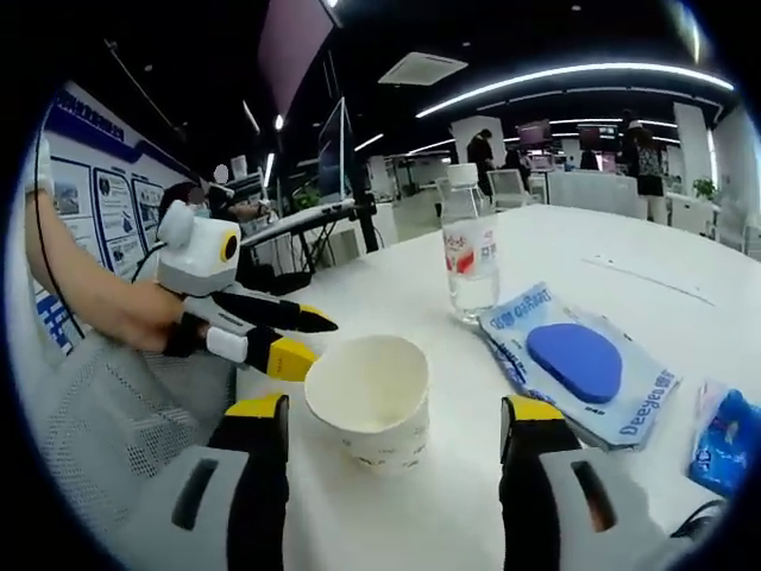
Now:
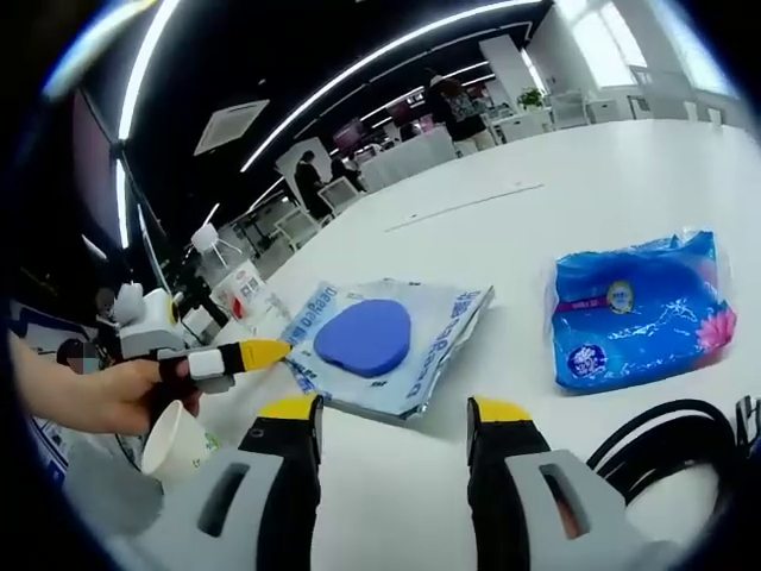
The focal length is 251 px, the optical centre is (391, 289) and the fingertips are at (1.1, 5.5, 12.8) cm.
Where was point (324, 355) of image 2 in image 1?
[539, 356]
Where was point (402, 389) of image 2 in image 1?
[614, 424]
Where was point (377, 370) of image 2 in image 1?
[594, 398]
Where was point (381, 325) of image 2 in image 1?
[599, 358]
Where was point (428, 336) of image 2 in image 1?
[637, 390]
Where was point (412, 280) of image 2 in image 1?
[625, 332]
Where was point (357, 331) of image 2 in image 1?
[576, 352]
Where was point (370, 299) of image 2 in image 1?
[587, 326]
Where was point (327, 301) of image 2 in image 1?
[540, 302]
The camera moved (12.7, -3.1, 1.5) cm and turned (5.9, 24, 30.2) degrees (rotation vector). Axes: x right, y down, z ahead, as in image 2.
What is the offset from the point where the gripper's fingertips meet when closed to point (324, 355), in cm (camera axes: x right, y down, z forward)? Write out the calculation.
Same point in image 1: (539, 356)
Lens distortion: too large to triangulate
Estimated depth ~ 21.4 cm
Right of the camera ~ -6.1 cm
Down from the camera ~ 5.9 cm
Offset = (right, down, depth) - fingertips = (-6.1, 5.9, 21.4) - (1.1, 5.5, 12.8) = (-7.2, 0.4, 8.6) cm
If I closed now, would that point be between the fingertips? no
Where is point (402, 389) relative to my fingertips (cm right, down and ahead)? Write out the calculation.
Same point in image 1: (614, 424)
Lens distortion: too large to triangulate
Estimated depth ~ 14.5 cm
Right of the camera ~ 0.7 cm
Down from the camera ~ 6.1 cm
Offset = (right, down, depth) - fingertips = (0.7, 6.1, 14.5) - (1.1, 5.5, 12.8) = (-0.4, 0.6, 1.7) cm
If I closed now, would that point be between the fingertips? no
